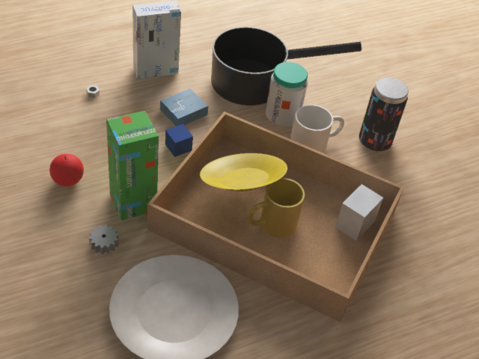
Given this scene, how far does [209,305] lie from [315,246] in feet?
0.813

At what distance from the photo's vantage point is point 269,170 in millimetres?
1458

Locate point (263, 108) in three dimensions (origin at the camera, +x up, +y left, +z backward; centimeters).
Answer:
(16.2, -5.5, -169.1)

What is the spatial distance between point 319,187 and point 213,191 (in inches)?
8.68

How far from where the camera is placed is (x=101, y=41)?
1.797 metres

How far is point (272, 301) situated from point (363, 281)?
181mm

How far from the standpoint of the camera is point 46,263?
1.349 metres

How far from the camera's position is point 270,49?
5.753ft

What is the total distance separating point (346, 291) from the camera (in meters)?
1.367

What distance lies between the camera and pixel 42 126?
1.583 metres

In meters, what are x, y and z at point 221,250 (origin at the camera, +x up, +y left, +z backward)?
(-0.128, 0.032, -1.352)

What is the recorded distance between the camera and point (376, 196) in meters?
1.436

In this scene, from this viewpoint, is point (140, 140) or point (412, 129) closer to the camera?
point (140, 140)

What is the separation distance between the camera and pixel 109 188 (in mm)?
1458

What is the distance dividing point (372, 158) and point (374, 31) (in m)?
0.473

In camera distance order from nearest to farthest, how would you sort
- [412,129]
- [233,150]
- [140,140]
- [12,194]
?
[140,140]
[12,194]
[233,150]
[412,129]

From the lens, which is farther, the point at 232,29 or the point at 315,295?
the point at 232,29
